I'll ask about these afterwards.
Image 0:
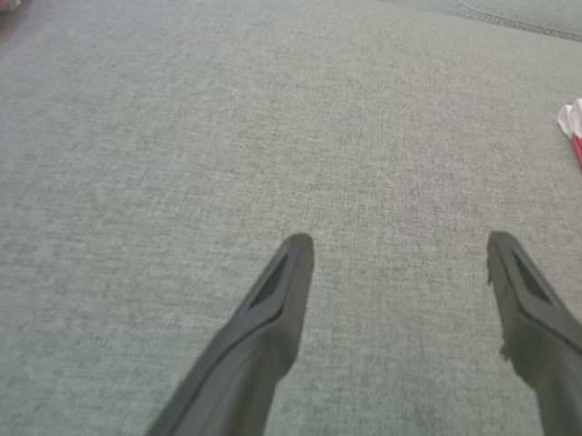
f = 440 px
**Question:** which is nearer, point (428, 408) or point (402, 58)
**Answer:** point (428, 408)

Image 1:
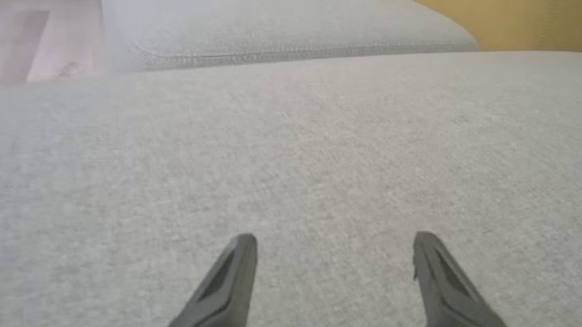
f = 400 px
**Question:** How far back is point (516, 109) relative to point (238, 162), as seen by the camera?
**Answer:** 69 mm

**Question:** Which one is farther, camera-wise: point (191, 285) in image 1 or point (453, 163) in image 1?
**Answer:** point (453, 163) in image 1

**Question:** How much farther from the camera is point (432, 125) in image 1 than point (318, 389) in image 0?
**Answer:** 111 mm

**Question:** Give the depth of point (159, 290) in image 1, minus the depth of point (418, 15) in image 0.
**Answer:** -190 mm

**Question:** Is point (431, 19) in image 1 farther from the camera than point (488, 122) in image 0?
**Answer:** yes

